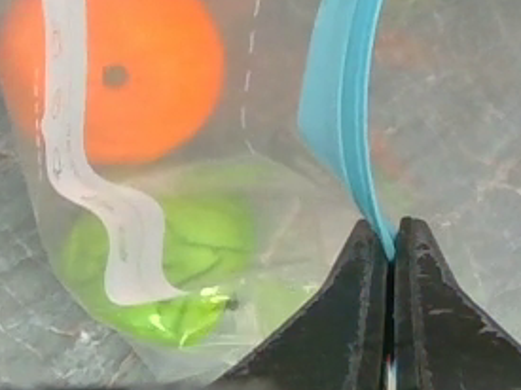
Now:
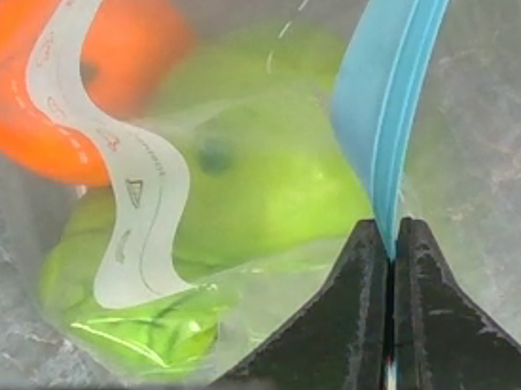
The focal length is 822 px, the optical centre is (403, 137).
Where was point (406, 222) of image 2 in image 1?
on the gripper
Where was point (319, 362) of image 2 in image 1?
on the gripper
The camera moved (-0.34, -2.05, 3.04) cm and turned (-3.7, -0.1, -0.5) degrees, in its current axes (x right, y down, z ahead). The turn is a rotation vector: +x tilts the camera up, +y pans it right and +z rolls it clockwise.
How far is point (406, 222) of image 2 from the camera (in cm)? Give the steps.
Same point in image 1: it moves with the camera, so can't triangulate
Estimated depth: about 14.7 cm
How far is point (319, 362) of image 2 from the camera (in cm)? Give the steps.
Same point in image 1: it moves with the camera, so can't triangulate
Estimated depth: about 8.7 cm
